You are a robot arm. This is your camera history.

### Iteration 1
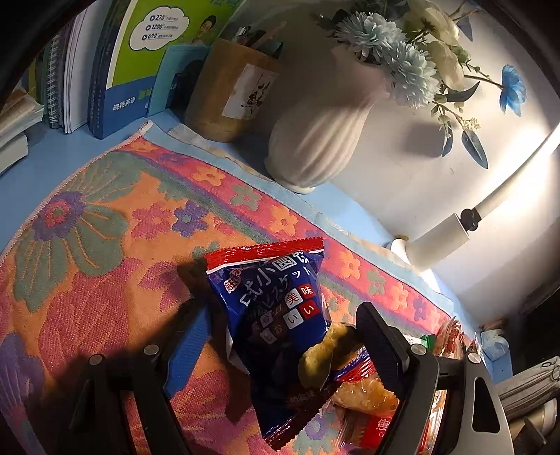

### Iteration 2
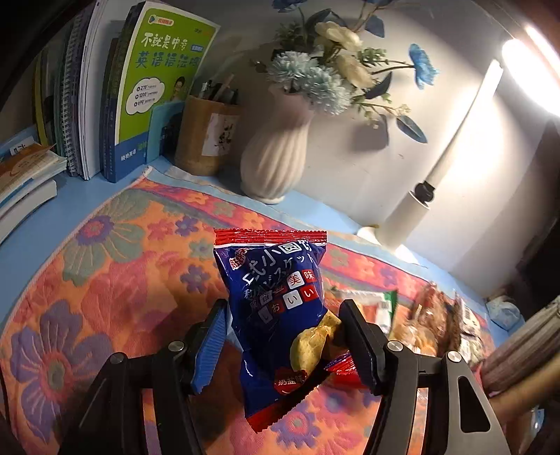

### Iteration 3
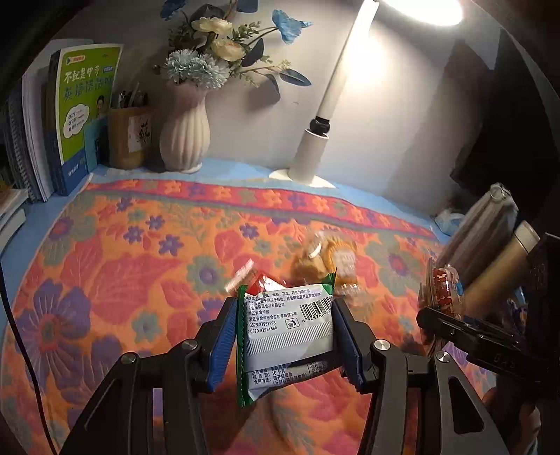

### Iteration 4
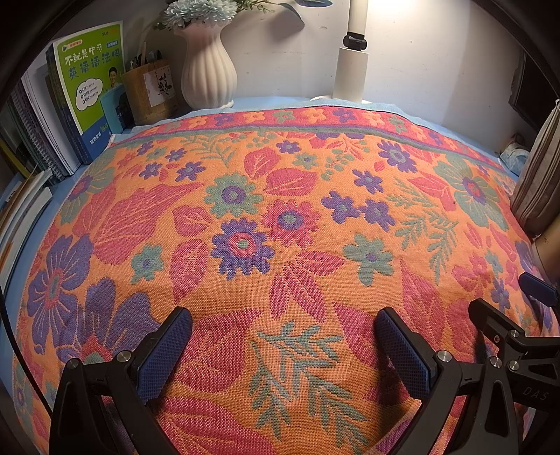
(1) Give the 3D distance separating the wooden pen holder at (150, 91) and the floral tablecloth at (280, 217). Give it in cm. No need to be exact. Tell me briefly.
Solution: Roughly 34 centimeters.
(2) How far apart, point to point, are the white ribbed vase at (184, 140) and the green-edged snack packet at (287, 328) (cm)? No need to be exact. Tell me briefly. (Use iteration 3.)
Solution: About 32 centimeters apart.
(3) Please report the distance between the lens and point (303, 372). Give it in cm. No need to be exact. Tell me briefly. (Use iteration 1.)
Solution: Roughly 8 centimeters.
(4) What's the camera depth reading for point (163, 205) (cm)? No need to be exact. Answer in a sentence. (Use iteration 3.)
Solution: It's roughly 25 centimeters from the lens.
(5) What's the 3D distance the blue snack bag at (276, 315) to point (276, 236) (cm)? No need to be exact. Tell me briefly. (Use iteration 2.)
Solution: Somewhere around 5 centimeters.
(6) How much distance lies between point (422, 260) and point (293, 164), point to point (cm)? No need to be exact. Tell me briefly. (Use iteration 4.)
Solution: 13 centimeters
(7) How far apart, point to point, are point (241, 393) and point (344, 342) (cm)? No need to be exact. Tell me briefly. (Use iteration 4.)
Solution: roughly 6 centimeters
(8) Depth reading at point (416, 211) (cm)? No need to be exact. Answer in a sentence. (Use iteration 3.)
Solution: I'd say 55 centimeters.
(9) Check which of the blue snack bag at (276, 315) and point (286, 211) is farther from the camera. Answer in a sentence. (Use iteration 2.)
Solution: Point (286, 211) is further away.
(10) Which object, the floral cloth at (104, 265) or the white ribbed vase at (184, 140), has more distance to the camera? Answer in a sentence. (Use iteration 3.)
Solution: The white ribbed vase is the more distant one.
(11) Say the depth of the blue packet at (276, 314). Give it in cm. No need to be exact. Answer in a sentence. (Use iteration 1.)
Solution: It's 9 centimeters away.
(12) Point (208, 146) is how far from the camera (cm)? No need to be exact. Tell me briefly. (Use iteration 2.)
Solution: Maybe 28 centimeters.
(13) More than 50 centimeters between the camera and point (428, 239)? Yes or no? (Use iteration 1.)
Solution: No
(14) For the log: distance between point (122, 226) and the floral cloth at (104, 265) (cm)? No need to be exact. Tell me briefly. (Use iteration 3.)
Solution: ~6 centimeters
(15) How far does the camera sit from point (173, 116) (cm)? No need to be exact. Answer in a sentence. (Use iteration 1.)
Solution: Point (173, 116) sits about 21 centimeters away.
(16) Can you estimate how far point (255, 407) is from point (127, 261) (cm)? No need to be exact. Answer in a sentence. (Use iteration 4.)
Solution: The distance is about 13 centimeters.
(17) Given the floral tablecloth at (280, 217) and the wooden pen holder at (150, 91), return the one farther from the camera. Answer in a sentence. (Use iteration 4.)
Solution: The wooden pen holder is the farther one.
